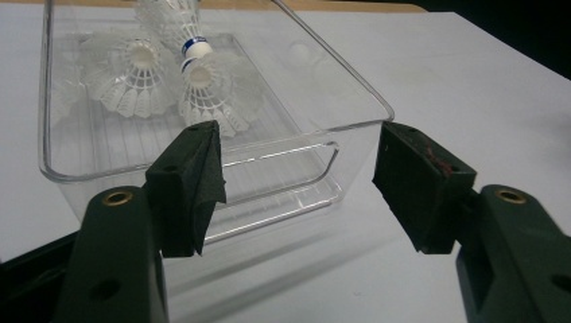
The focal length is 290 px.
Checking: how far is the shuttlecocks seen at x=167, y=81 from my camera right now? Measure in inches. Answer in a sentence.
The depth of the shuttlecocks seen at x=167, y=81 is 9.3 inches.
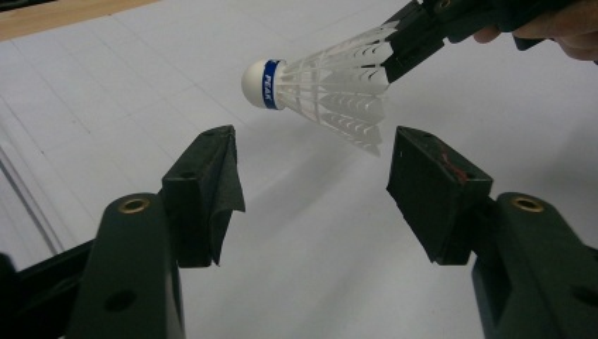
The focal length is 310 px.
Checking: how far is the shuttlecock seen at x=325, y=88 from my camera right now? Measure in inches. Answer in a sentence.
The depth of the shuttlecock seen at x=325, y=88 is 5.6 inches.
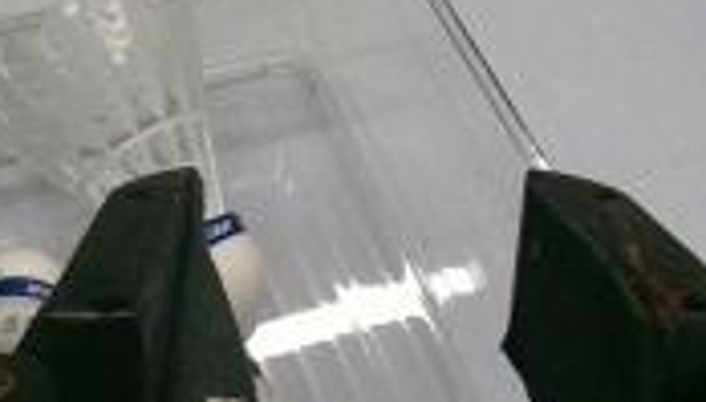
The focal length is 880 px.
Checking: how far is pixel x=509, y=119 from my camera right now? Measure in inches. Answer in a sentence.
The depth of pixel x=509, y=119 is 7.3 inches.
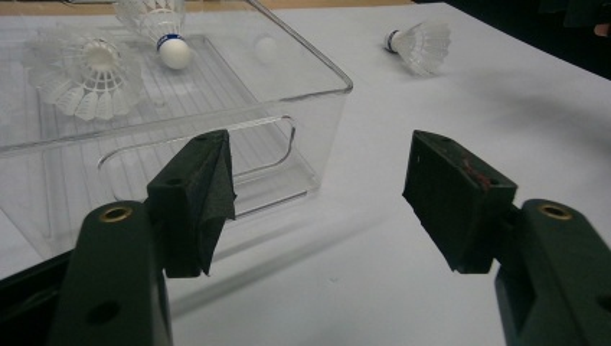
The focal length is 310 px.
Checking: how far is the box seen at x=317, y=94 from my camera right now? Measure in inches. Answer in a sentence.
The depth of the box seen at x=317, y=94 is 5.9 inches.
